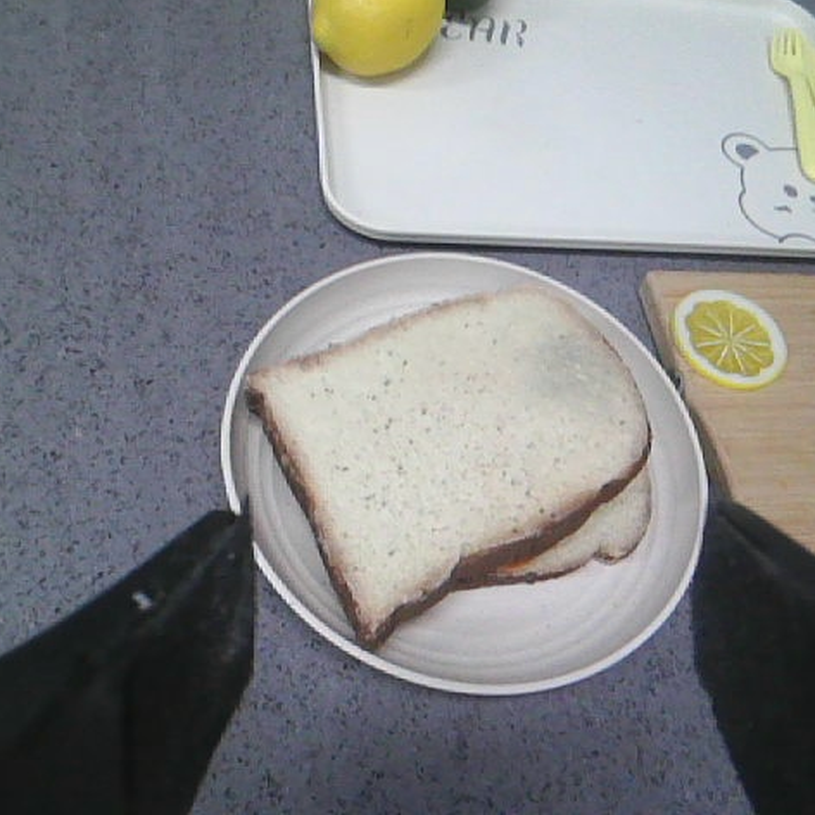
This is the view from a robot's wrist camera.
The plate at (544, 634) sits 32.3 cm from the camera.
The breadth of the bread at (453, 439) is about 13.8 cm.
The distance from the bread at (453, 439) to the plate at (544, 634) is 8.3 cm.
Measured from the camera, the bread at (453, 439) is 31.4 cm away.
